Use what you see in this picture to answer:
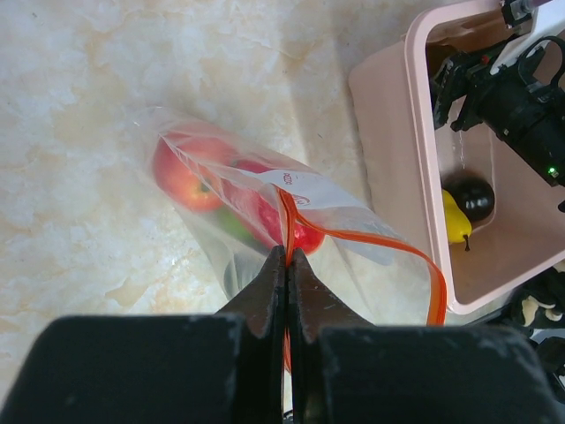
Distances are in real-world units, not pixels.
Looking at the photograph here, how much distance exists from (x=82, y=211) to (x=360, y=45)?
1.167ft

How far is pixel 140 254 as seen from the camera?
1.191ft

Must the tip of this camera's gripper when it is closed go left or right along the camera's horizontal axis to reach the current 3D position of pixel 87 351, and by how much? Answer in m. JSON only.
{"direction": "left", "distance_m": 0.020}

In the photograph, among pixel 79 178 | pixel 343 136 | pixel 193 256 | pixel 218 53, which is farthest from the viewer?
pixel 343 136

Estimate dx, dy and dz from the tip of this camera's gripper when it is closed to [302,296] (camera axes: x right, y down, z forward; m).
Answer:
(0.003, 0.003, -0.056)

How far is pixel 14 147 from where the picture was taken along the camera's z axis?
0.304 metres

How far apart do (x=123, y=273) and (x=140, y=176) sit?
0.104 metres

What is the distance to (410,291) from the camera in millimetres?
517

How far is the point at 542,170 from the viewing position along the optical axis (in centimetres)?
30.4

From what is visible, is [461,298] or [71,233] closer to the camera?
[71,233]

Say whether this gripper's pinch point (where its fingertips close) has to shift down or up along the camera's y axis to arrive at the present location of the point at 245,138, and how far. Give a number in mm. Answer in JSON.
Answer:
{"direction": "up", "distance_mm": 101}

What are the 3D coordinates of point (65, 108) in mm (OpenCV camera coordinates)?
(-203, -96, 312)

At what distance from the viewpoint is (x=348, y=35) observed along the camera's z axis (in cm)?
39.9

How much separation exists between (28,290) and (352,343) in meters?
0.399

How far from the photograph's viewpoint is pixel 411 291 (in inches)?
20.37

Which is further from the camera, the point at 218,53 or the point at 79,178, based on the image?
the point at 218,53

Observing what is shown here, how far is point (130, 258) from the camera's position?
36.0 centimetres

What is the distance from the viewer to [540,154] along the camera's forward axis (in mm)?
298

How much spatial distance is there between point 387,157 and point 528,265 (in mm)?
212

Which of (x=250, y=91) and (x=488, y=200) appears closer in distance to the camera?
(x=250, y=91)

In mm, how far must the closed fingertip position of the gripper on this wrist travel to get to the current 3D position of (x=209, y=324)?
116

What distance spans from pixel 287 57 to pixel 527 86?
0.233m

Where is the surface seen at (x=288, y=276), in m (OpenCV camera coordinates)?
(0.000, 0.021, 0.112)

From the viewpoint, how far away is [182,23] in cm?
33.3

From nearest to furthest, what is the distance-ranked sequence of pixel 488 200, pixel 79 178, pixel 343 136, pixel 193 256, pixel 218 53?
pixel 79 178, pixel 218 53, pixel 193 256, pixel 343 136, pixel 488 200

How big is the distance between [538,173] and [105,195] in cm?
41.0

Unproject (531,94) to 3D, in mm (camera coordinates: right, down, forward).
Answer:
(214, -103, 298)
